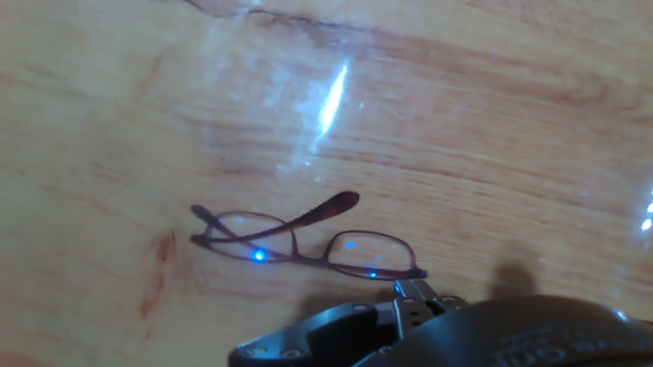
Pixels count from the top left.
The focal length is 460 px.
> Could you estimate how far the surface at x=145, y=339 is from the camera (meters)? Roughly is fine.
I'd estimate 0.27 m.
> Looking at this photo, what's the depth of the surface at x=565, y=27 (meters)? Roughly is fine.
Somewhere near 0.28 m.
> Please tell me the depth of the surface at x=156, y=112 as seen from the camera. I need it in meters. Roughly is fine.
About 0.27 m.
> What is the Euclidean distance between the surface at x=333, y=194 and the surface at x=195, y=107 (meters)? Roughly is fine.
~0.10 m
